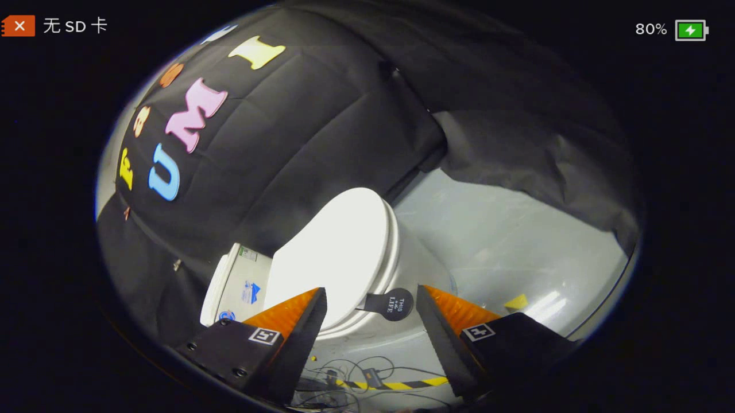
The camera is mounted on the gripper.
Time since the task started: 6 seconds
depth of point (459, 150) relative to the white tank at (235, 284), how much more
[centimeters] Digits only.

53.1

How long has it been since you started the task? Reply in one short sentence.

It has been 6 seconds since the task started.

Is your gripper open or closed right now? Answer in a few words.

It is open.

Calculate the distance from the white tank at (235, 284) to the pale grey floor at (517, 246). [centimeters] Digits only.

103.5

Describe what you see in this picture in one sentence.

A white toilet stands on a grey floor in front of black fabric with colourful letters on it, with orange and black gripper fingers in the foreground.

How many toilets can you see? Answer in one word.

One

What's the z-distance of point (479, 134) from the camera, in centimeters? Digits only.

71.5

